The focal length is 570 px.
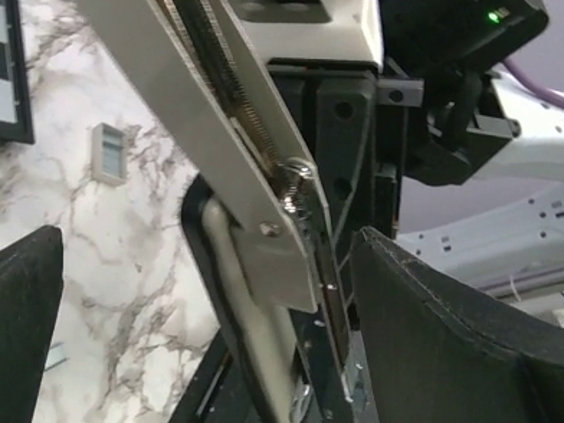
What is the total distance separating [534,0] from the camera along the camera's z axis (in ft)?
0.908

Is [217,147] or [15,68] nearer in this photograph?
[217,147]

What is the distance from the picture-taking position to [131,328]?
1.566 ft

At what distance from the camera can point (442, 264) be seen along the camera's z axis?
0.572m

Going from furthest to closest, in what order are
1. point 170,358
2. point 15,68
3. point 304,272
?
point 170,358
point 15,68
point 304,272

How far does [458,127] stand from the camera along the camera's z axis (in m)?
0.335

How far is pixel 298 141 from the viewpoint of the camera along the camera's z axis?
145 millimetres

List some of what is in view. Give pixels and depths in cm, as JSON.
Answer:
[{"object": "stapler", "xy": [156, 33], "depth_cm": 11.0}]

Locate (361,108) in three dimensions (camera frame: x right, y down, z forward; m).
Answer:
(0.031, -0.041, 0.224)

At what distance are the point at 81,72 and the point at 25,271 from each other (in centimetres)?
44.9

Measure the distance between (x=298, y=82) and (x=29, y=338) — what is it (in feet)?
0.491

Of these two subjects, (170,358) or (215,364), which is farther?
(215,364)

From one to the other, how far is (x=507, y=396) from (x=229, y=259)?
0.323 ft

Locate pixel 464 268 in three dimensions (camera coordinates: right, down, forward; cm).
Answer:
(17.3, 5.3, 56.1)

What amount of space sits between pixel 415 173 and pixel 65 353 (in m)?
0.281

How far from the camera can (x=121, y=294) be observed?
0.479 metres

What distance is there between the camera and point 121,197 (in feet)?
1.688

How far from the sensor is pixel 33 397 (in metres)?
0.127
